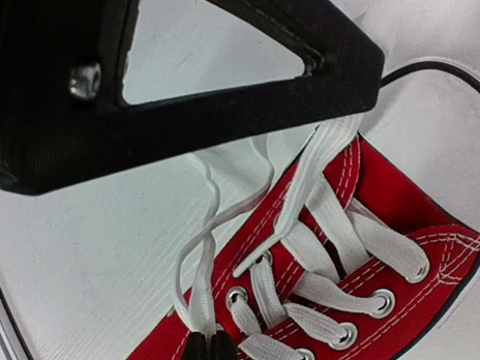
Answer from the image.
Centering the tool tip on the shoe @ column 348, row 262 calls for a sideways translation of 43 millimeters to the right.
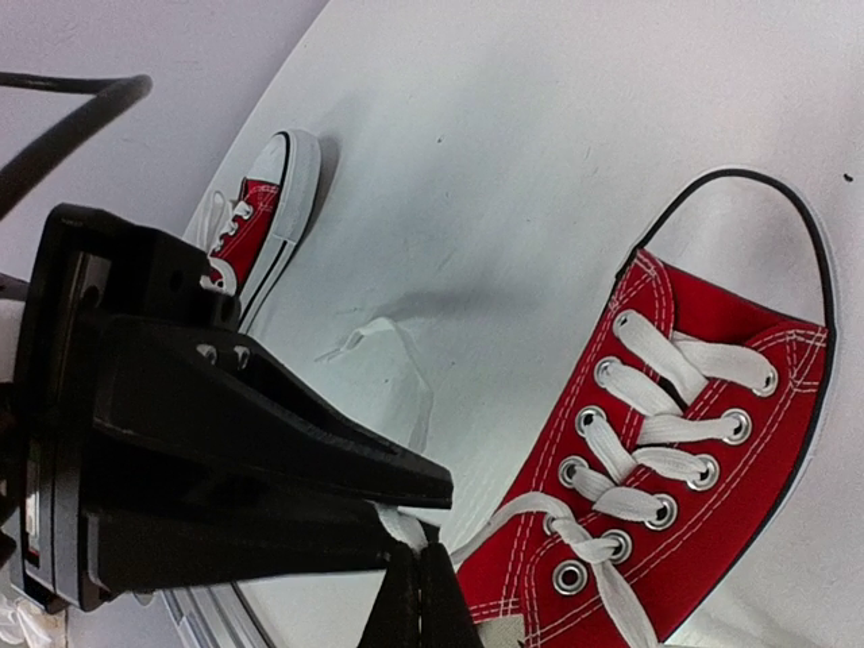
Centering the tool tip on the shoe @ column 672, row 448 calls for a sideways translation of 67 millimeters to the right.
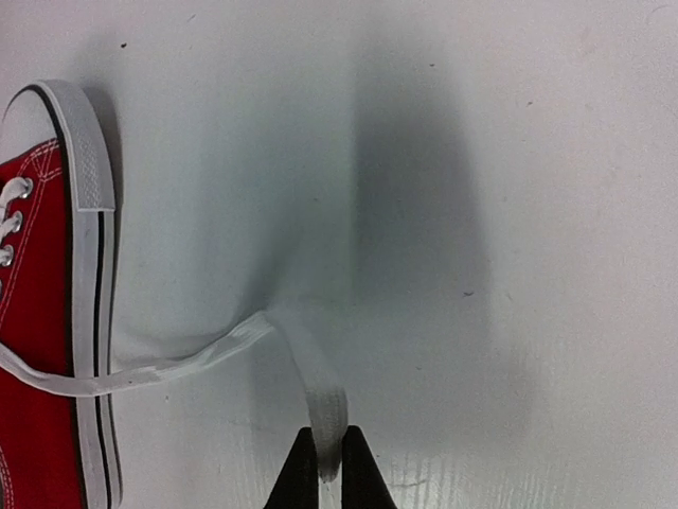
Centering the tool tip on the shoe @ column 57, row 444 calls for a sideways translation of 124 millimeters to the left.
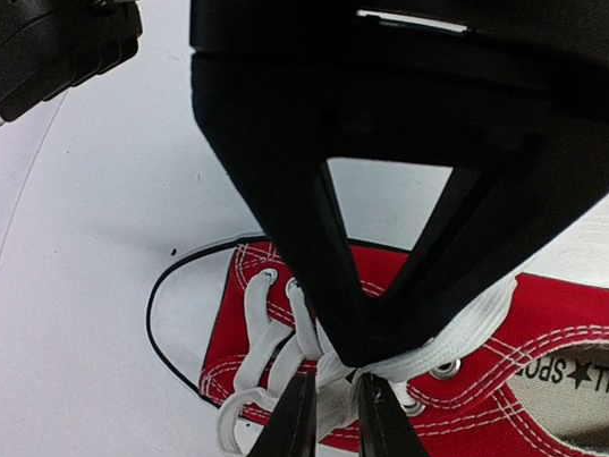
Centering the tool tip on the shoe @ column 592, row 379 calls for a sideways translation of 92 millimeters to the right.
